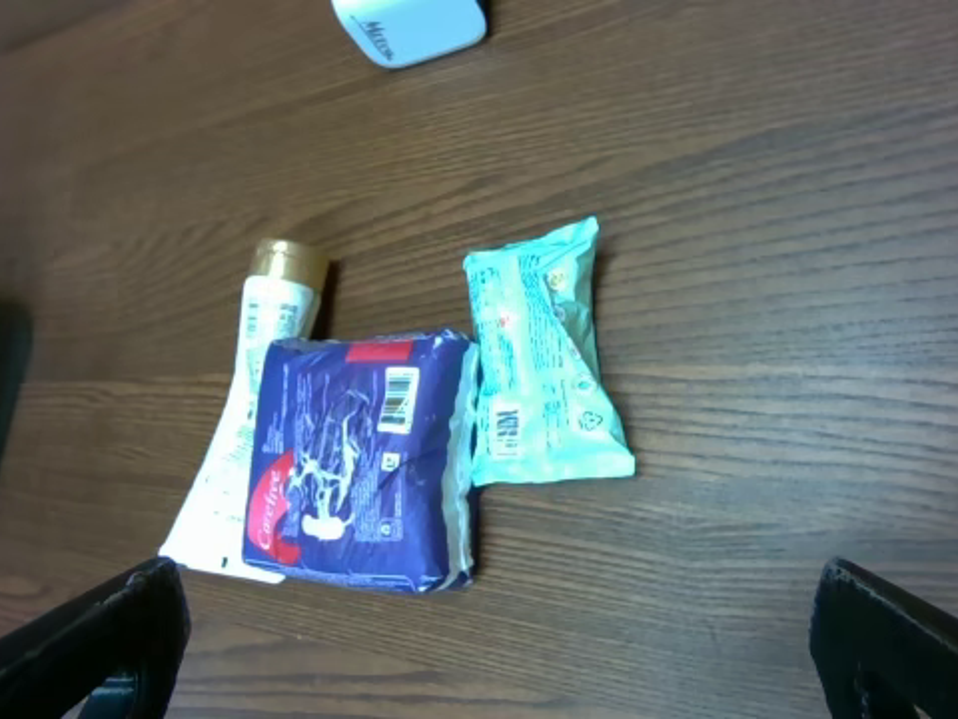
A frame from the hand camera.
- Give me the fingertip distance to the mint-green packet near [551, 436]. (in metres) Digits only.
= 0.226
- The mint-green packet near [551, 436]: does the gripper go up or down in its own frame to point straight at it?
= down
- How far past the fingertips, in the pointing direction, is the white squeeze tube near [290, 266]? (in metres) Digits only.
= 0.314
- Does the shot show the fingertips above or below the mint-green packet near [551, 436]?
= below
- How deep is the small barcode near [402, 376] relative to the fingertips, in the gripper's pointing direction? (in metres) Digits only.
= 0.217
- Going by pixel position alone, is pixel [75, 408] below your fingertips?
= no
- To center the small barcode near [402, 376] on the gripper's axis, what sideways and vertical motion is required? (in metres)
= left by 0.047, then down by 0.072
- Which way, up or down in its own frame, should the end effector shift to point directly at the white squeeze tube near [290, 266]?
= down
